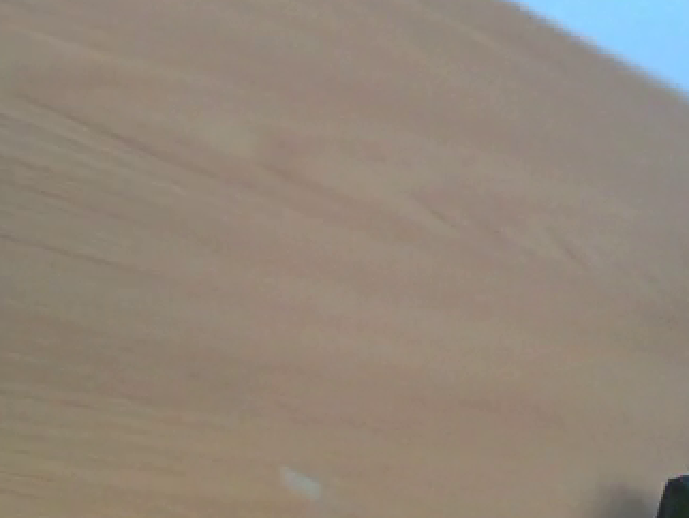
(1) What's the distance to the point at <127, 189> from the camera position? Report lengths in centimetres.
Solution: 30.0 centimetres
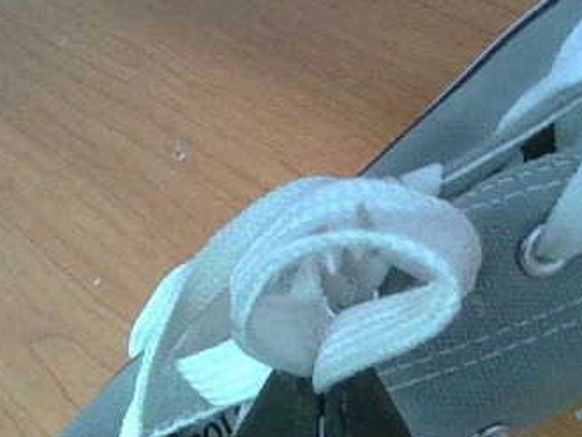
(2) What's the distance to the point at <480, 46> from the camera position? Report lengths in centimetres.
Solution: 19.2 centimetres
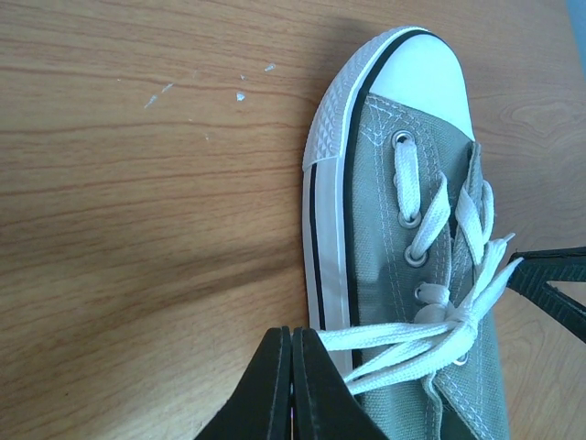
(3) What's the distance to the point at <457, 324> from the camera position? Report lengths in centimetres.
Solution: 12.6 centimetres
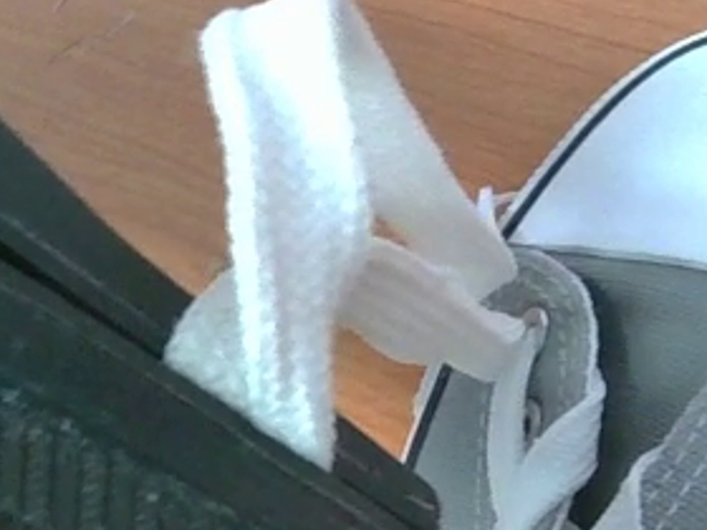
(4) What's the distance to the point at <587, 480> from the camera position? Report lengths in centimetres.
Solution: 13.6 centimetres
